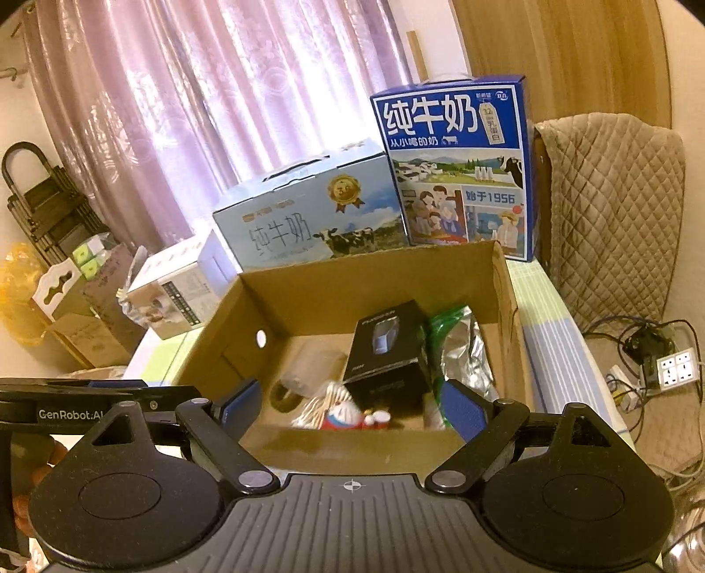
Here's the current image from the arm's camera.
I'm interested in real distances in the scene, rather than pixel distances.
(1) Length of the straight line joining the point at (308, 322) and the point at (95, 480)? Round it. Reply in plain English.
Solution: I get 0.43 meters.
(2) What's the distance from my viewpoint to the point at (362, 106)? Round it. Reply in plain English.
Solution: I'd say 1.16 meters.
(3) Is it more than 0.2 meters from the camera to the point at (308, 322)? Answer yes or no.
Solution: yes
